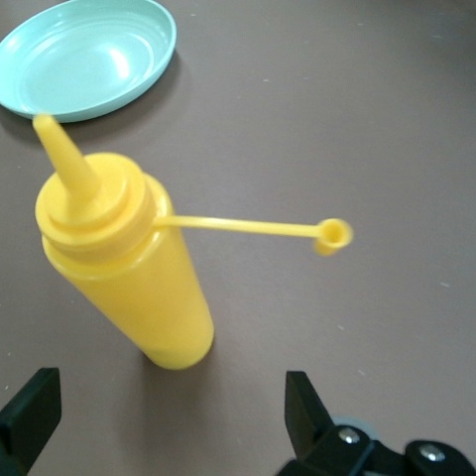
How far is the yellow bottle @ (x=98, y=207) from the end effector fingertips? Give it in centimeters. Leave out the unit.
8.7
